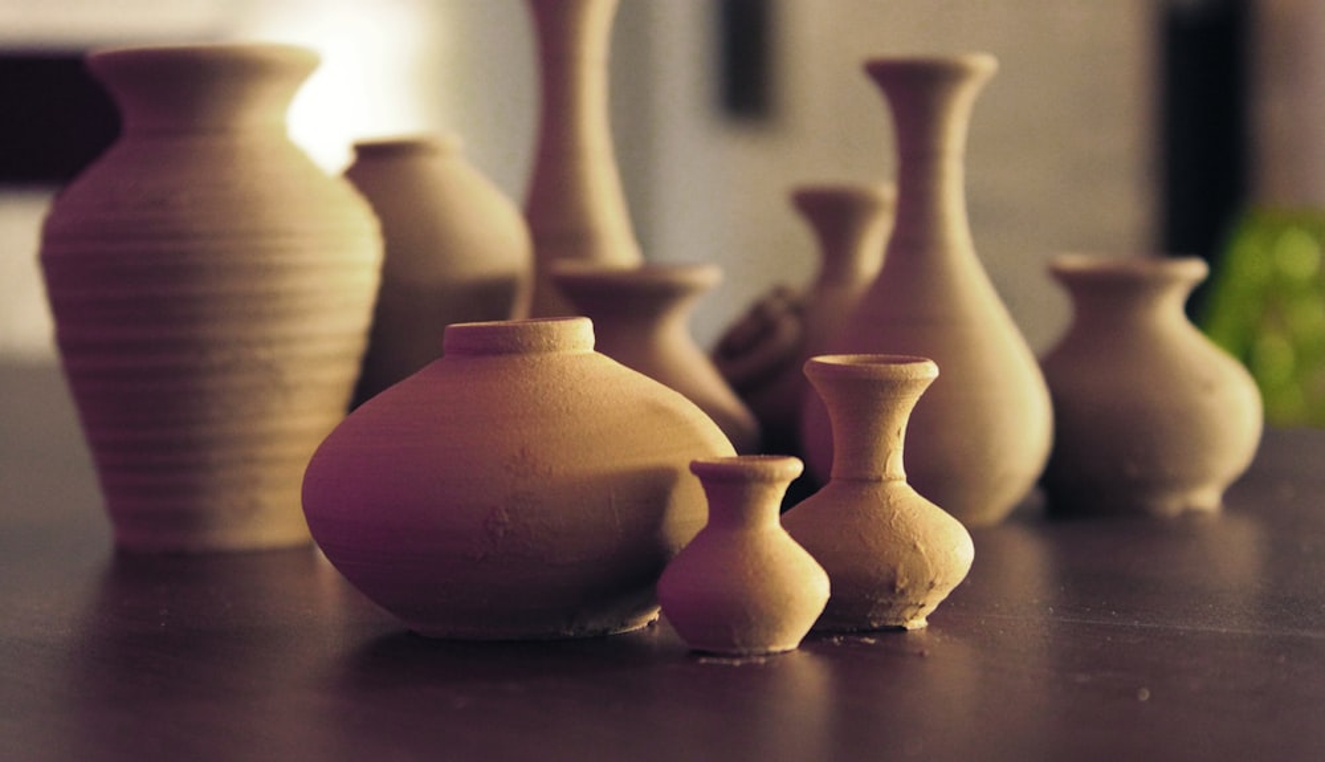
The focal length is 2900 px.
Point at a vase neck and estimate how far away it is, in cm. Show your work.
Pixel: (202, 86)
Edge pixels: (106, 86), (310, 73)
Size in pixels = sqrt((310 - 106)**2 + (86 - 73)**2) = 204 px
True size ~ 5.0 cm
Distance = focal length * true size / size in pixels = 2900 * 5.0 / 204 = 71.1 cm
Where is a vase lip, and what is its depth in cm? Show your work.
Pixel: (1128, 268)
Edge pixels: (1050, 265), (1209, 269)
Size in pixels = sqrt((1209 - 1050)**2 + (269 - 265)**2) = 159 px
True size ~ 4.1 cm
Distance = focal length * true size / size in pixels = 2900 * 4.1 / 159 = 74.8 cm
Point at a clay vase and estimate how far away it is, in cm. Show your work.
Pixel: (208, 296)
Edge pixels: (208, 49), (208, 546)
Size in pixels = 546 - 49 = 497 px
True size ~ 12.0 cm
Distance = focal length * true size / size in pixels = 2900 * 12.0 / 497 = 70.0 cm
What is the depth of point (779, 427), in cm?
78.1
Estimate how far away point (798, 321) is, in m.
0.78
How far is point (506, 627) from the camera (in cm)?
58.0
